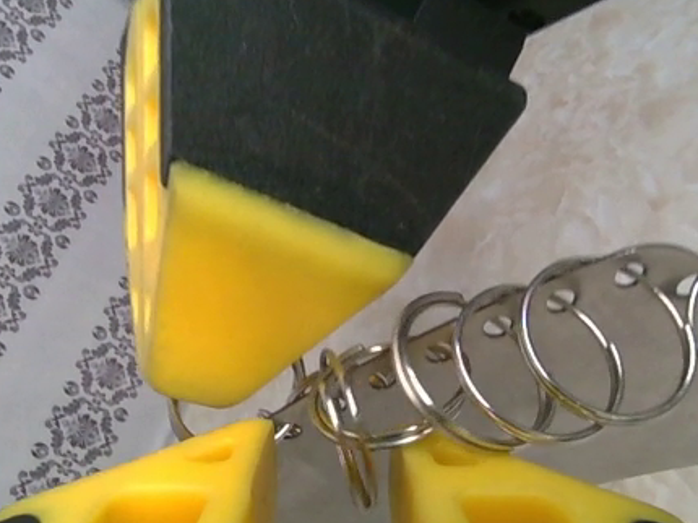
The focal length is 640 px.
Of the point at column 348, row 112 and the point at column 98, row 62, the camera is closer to the point at column 348, row 112.
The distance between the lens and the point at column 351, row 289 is 8.5 cm.
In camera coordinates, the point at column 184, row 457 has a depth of 8.0 cm.
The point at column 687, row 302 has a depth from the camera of 9.3 cm.
